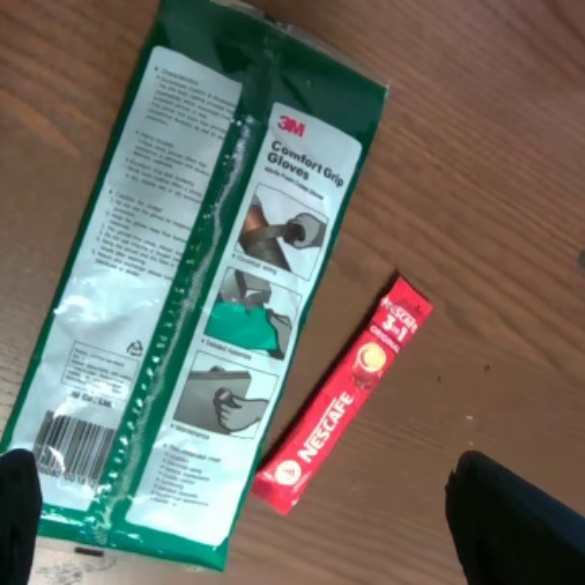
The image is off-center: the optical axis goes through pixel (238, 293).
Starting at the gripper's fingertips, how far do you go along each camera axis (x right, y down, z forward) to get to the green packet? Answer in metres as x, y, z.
(0.002, -0.115, 0.186)

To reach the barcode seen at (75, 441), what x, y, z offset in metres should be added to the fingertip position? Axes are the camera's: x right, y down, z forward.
(-0.083, 0.041, 0.173)

